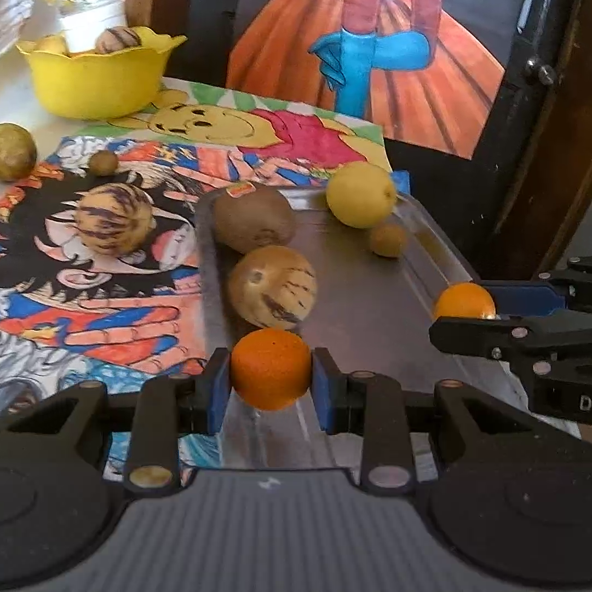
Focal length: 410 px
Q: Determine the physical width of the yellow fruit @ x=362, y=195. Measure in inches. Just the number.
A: 2
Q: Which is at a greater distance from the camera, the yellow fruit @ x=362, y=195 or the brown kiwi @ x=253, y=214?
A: yellow fruit
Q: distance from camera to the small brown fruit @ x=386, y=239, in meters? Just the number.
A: 0.30
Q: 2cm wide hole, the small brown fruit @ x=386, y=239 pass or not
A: no
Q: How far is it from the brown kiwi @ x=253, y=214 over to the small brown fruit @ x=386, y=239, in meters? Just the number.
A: 0.11
